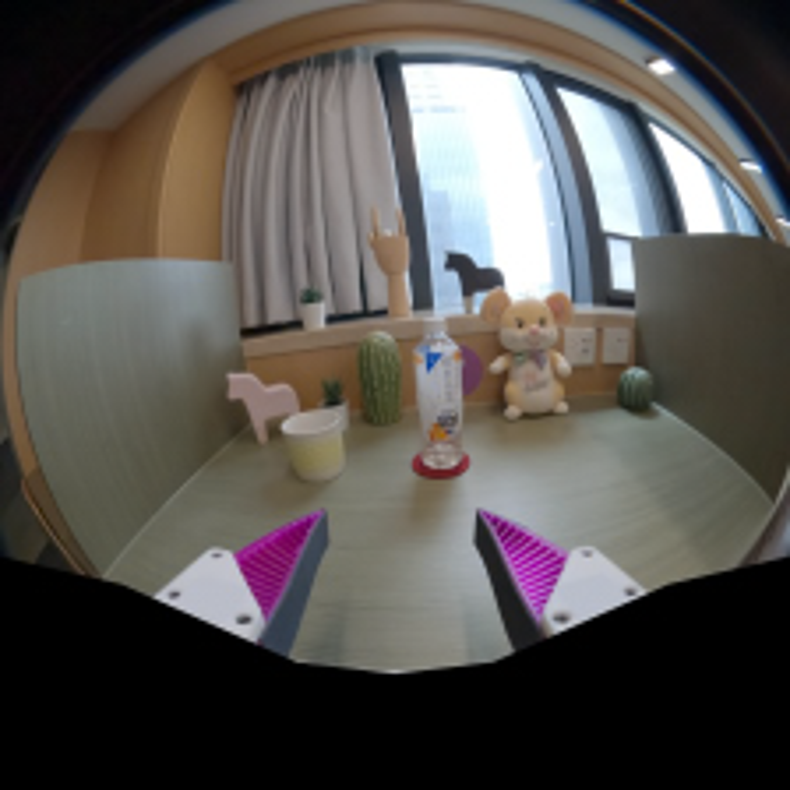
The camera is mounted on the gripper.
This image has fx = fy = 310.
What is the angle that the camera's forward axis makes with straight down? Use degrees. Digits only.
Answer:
72
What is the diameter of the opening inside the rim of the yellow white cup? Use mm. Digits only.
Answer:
86
